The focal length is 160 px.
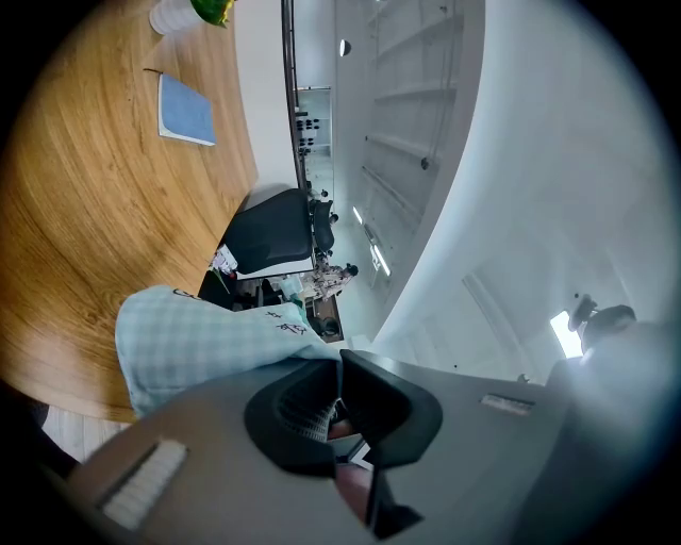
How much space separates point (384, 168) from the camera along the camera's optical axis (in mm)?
4194

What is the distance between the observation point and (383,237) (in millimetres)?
4791

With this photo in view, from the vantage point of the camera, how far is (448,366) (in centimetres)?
279.7

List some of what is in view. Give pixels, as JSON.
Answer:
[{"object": "checked fabric", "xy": [201, 340]}]

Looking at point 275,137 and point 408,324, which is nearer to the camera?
point 275,137

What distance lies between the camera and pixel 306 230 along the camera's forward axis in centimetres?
101.5

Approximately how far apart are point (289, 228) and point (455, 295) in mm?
3106

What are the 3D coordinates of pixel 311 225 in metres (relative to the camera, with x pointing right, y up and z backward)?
(-0.188, 0.291, -1.017)

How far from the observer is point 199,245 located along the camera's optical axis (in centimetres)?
30.5

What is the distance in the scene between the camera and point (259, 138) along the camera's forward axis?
0.60m

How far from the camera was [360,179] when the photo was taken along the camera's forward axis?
5637mm

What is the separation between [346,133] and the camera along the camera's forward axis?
14.210 feet

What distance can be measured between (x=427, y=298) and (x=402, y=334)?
1.98 meters

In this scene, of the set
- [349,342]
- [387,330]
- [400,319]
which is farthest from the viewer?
[349,342]

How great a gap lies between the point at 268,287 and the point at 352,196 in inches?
214.57

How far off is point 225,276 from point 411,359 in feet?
15.47

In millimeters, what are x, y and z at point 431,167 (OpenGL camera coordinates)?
(1467, 1638, -2112)
